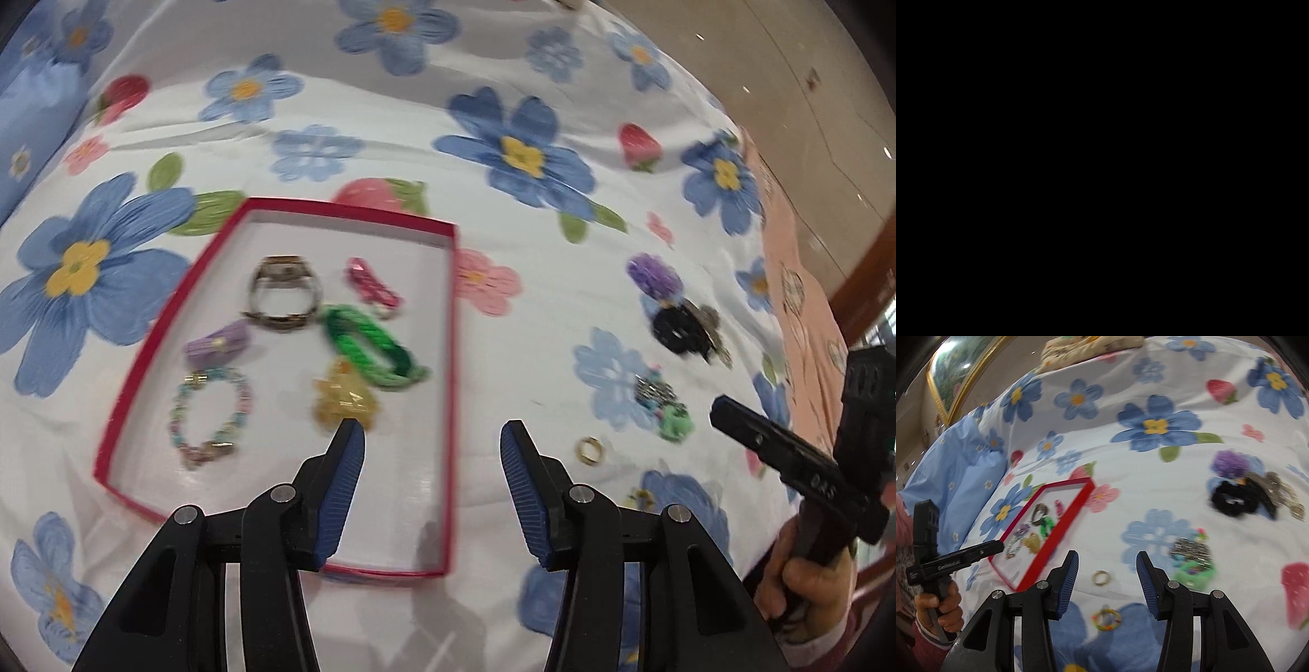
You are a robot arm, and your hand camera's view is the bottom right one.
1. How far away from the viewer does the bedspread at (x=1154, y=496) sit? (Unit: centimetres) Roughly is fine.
I'd say 27 centimetres.
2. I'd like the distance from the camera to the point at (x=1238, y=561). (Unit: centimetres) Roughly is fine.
Close to 14 centimetres.
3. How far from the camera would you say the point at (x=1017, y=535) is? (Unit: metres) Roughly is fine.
It's 0.37 metres away.
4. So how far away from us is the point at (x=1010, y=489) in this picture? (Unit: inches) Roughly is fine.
Approximately 23 inches.
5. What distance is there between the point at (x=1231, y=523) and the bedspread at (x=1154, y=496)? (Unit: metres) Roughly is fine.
I get 0.14 metres.
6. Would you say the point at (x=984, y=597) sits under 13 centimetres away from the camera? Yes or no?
No.
